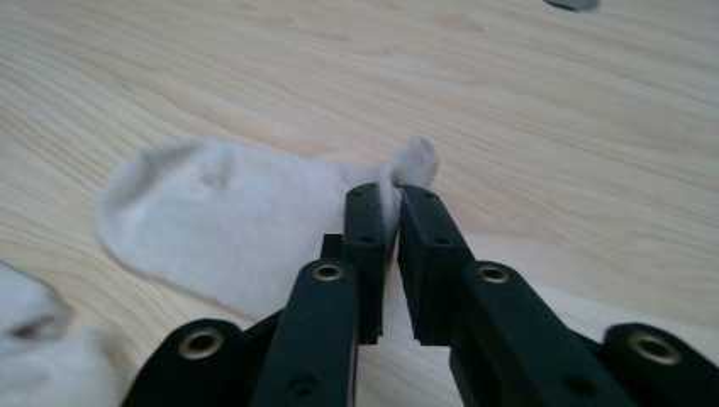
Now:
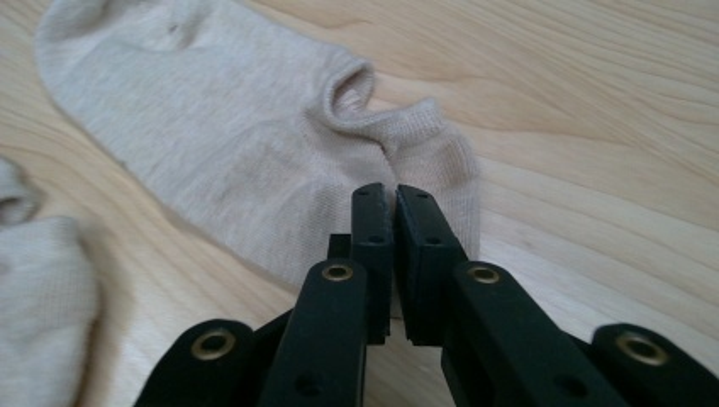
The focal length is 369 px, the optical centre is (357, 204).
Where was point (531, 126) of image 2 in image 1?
[468, 229]
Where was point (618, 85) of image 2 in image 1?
[532, 191]
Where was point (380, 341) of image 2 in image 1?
on the gripper
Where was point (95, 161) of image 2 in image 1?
[117, 279]
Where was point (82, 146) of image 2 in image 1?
[105, 266]
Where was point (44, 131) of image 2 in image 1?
[74, 255]
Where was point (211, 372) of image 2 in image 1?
on the gripper
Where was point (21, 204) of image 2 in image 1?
[55, 321]
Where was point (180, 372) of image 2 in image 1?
on the gripper
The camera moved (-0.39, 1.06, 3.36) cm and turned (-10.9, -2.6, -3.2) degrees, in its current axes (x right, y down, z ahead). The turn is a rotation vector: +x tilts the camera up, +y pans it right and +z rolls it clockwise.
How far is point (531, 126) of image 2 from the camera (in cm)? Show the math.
In image 1: (468, 229)
Lens distortion: small
Corrected for the turn = (468, 229) rotated by (10.9, 2.6, 3.2) degrees = (487, 165)
Disparity in x = 487 - 531 = -44 px
Pixels from centre = 487 - 357 = 130 px
Depth = (focal length × move right - pixels from centre × move ahead) / disparity = (369 × (-0.39) - 130 × 3.36) / (-44) = (-143.91 - 436.8) / (-44) = -580.71 / (-44) = 13.2 cm
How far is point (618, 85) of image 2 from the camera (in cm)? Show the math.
In image 1: (532, 191)
Lens distortion: small
Corrected for the turn = (532, 191) rotated by (10.9, 2.6, 3.2) degrees = (560, 129)
Disparity in x = 560 - 618 = -58 px
Pixels from centre = 560 - 357 = 203 px
Depth = (focal length × move right - pixels from centre × move ahead) / disparity = (369 × (-0.39) - 203 × 3.36) / (-58) = (-143.91 - 682.08) / (-58) = -825.99 / (-58) = 14.2 cm
